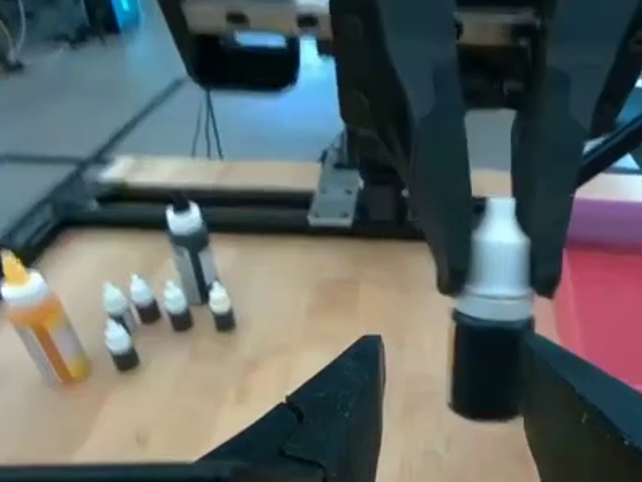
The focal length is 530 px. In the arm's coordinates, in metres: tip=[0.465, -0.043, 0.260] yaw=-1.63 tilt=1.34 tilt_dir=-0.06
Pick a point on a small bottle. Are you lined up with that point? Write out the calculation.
Small bottle: at (487, 344)
Where the gripper would land if lowered vertically: (446, 351)
Offset right in the picture ≈ 0.008 m
Offset up in the picture ≈ -0.001 m
Picture right, in the arm's axes = (cos(yaw), sin(yaw)) = (cos(-1.63), sin(-1.63)) = (-0.059, -0.998)
Picture up, in the arm's axes = (-sin(yaw), cos(yaw)) = (0.998, -0.059)
Move = offset right × picture right + offset up × picture up = 0.008 × (-0.059, -0.998) + (-0.001) × (0.998, -0.059) = (-0.001, -0.008) m
New position = tip + move = (0.465, -0.043) + (-0.001, -0.008) = (0.464, -0.051) m
Length of the move = √((-0.001)² + (-0.008)²) = 0.008 m
Lined up (within 0.02 m)? 0.008 < 0.02, so yes
